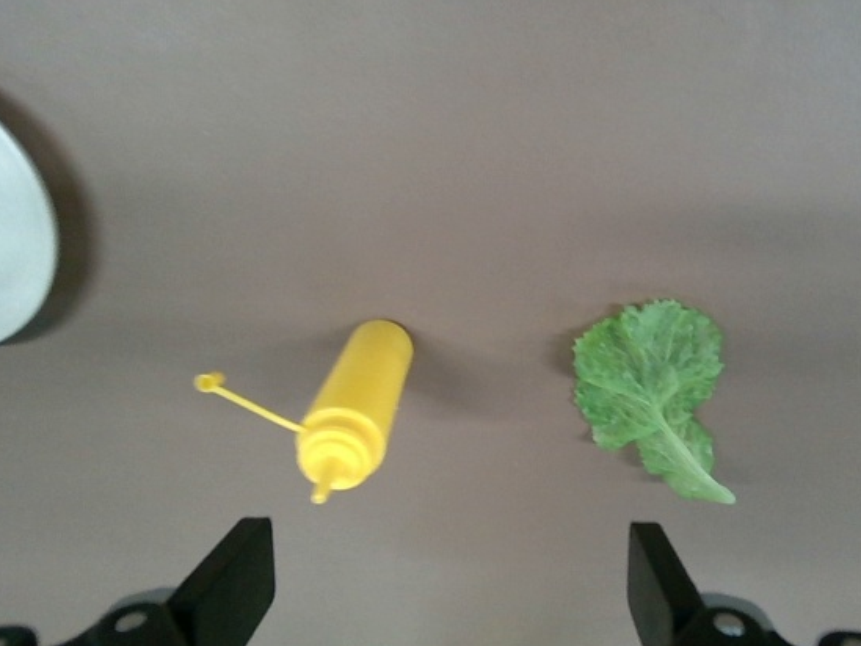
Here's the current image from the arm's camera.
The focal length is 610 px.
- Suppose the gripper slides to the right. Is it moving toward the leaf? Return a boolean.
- true
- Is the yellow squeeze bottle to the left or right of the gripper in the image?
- left
